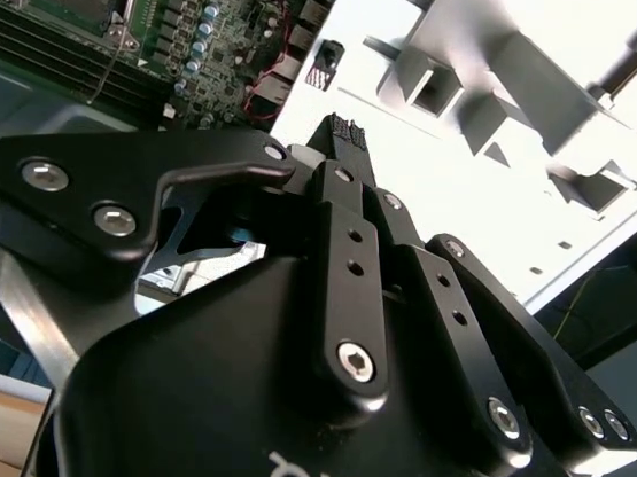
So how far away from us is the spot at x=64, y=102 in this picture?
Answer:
34.1 centimetres.
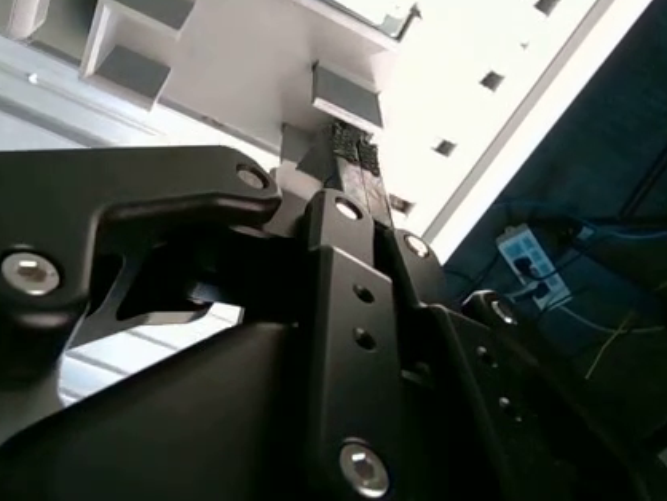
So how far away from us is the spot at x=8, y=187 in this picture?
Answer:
8.2 centimetres.
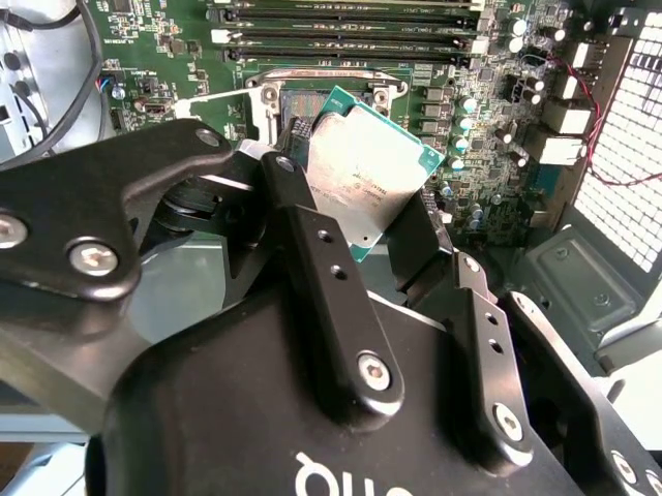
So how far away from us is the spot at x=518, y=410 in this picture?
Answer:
7.7 centimetres.
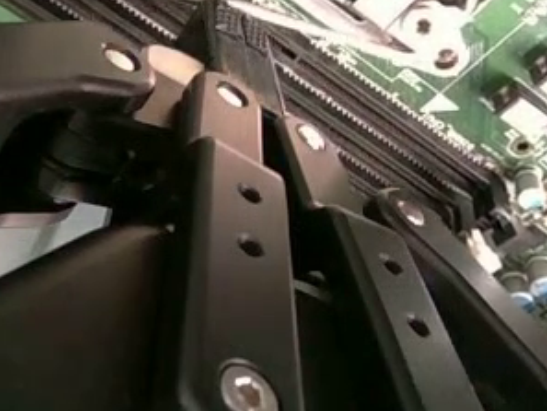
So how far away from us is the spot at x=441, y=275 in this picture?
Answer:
12.2 centimetres.
